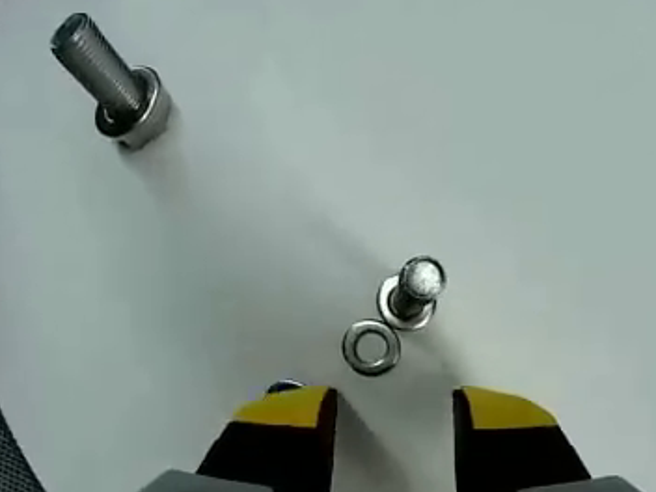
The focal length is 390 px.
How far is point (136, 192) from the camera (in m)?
0.149
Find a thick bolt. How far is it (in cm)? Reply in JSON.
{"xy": [110, 82], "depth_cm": 12.4}
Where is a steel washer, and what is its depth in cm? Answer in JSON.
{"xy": [369, 349], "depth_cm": 13.0}
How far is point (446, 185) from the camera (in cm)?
14.7
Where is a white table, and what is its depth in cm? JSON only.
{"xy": [502, 17], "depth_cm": 17.2}
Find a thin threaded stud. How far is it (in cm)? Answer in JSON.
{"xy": [416, 287], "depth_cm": 7.8}
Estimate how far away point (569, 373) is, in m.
0.125
